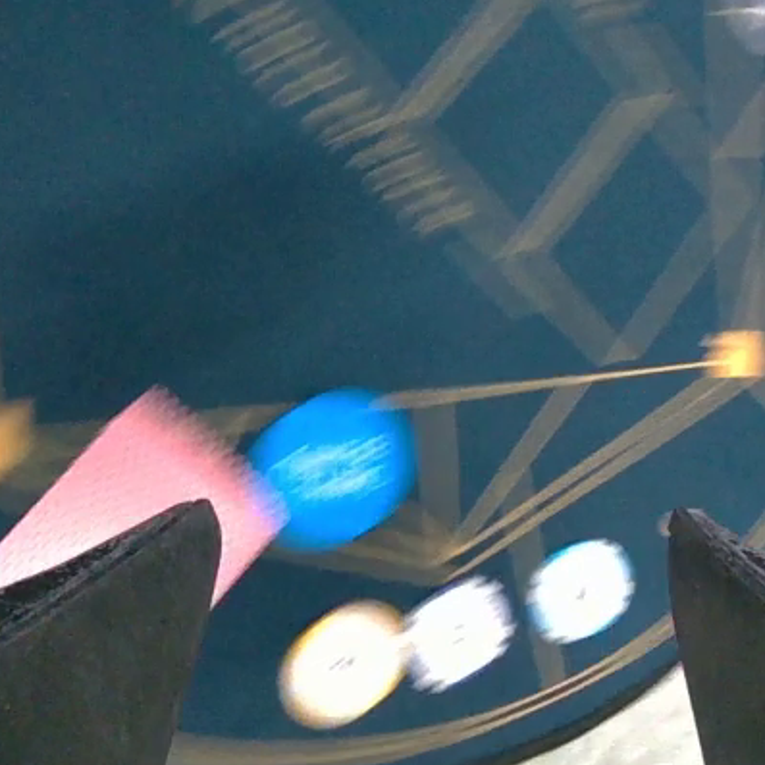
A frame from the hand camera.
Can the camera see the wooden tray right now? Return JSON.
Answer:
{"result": false}
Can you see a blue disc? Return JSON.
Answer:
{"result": true}
